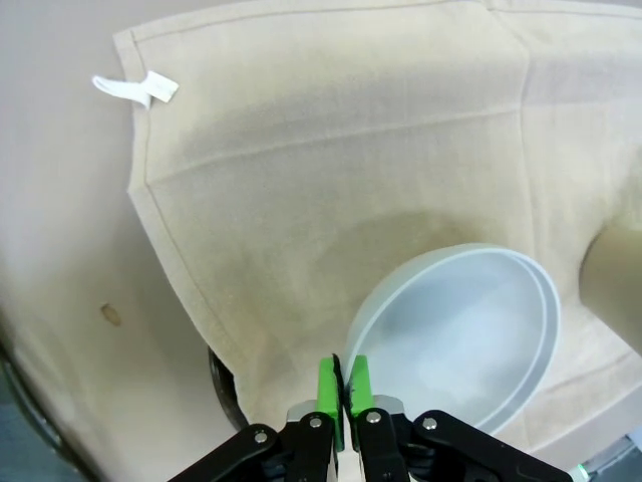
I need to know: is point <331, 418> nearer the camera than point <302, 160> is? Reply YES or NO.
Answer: YES
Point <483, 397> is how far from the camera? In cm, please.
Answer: about 17.1 centimeters
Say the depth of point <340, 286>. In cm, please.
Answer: about 19.4 centimeters
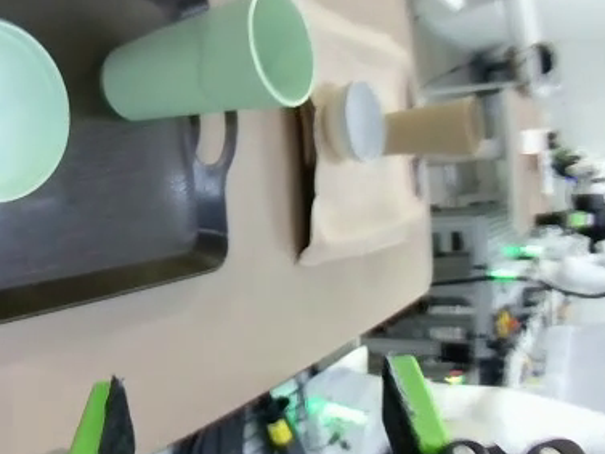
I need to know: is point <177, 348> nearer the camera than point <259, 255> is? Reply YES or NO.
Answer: YES
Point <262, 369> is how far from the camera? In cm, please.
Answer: about 80.9 centimeters
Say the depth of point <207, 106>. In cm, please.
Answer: about 46.1 centimeters
